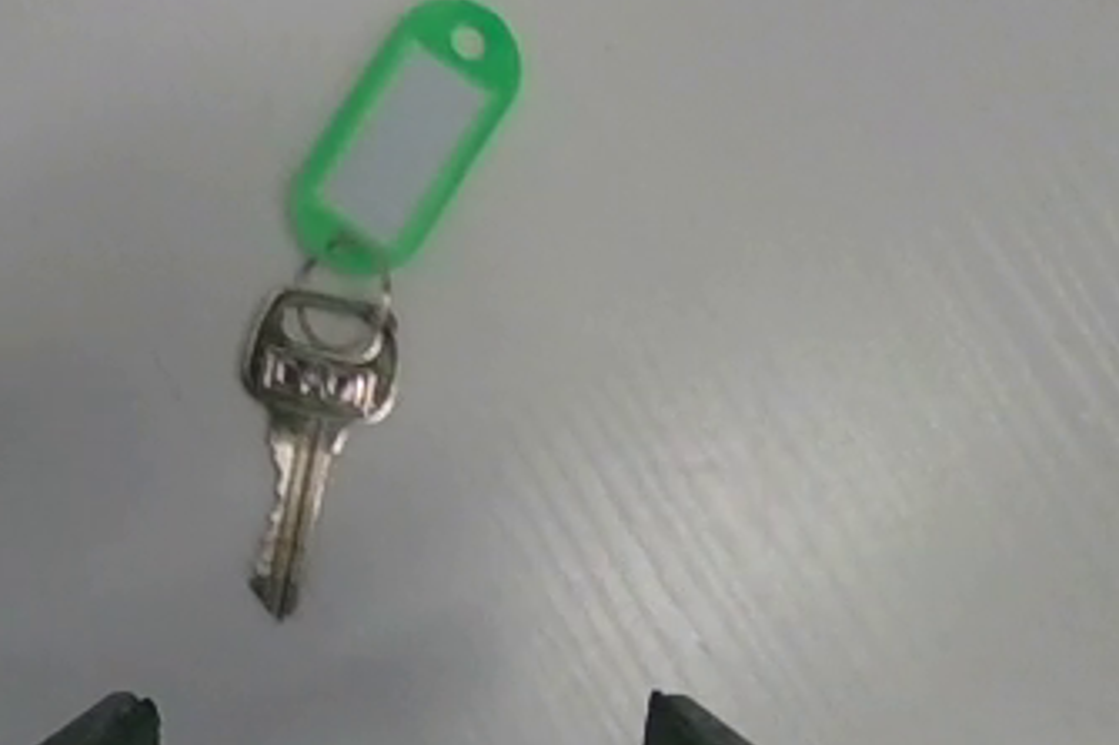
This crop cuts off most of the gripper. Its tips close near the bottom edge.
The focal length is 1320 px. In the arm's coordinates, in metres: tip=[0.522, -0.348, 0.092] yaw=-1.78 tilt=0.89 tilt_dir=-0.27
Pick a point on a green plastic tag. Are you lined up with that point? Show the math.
Green plastic tag: at (385, 165)
Spot straight below the gripper: (382, 676)
Error right in the picture ≈ 0.000 m
Error up in the picture ≈ 0.082 m
Picture right, in the arm's axes = (cos(yaw), sin(yaw)) = (cos(-1.78), sin(-1.78)) = (-0.208, -0.978)
Picture up, in the arm's axes = (-sin(yaw), cos(yaw)) = (0.978, -0.208)
Move = error right · picture right + error up · picture up = 0.000 · (-0.208, -0.978) + 0.082 · (0.978, -0.208) = (0.080, -0.017) m
Goal = tip + move = (0.522, -0.348) + (0.080, -0.017) = (0.602, -0.365) m
Length of the move = √(0.080² + (-0.017)²) = 0.082 m
Lined up (within 0.02 m)? 0.082 ≥ 0.02, so no
